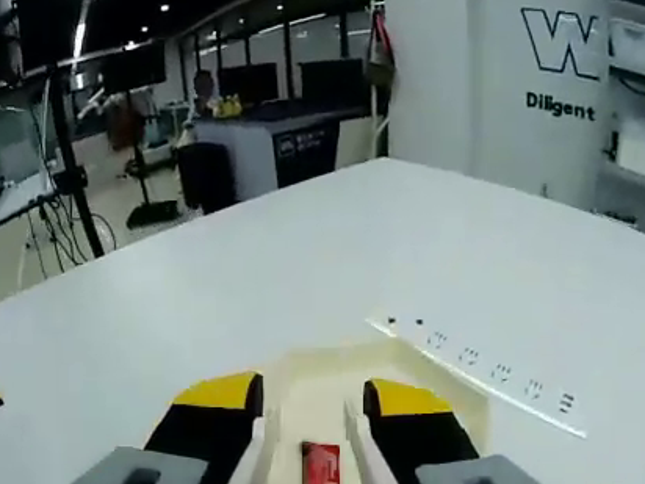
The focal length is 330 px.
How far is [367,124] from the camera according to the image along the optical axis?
2491 millimetres

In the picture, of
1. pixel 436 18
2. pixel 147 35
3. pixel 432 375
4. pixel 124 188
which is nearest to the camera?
pixel 432 375

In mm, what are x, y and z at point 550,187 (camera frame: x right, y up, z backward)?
(1652, 375, -1962)

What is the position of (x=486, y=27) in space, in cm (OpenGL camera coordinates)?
(121.7, 154.0, -182.3)

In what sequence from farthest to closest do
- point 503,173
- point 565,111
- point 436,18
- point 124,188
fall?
point 124,188 > point 503,173 > point 436,18 > point 565,111

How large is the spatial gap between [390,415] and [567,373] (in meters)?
0.33

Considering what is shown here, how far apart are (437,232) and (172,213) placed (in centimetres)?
264.2

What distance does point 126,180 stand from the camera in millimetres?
3858

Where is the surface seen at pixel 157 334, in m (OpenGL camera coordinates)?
(-0.208, -0.120, -0.372)

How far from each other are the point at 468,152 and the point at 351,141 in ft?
2.95

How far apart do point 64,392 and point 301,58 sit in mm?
4243

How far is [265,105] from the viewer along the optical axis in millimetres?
2859

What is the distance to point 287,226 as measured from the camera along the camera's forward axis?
0.63 metres

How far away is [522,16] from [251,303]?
253.9 cm

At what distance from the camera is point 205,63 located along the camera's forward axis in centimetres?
494.8

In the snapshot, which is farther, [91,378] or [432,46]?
[432,46]

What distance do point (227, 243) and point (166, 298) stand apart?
0.562 feet

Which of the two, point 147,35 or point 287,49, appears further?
point 147,35

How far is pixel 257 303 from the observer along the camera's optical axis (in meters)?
0.43

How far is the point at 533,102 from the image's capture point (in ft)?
6.07

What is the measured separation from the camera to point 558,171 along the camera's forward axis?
6.168 feet

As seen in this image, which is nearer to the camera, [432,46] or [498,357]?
[498,357]

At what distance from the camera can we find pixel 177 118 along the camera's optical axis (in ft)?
14.56
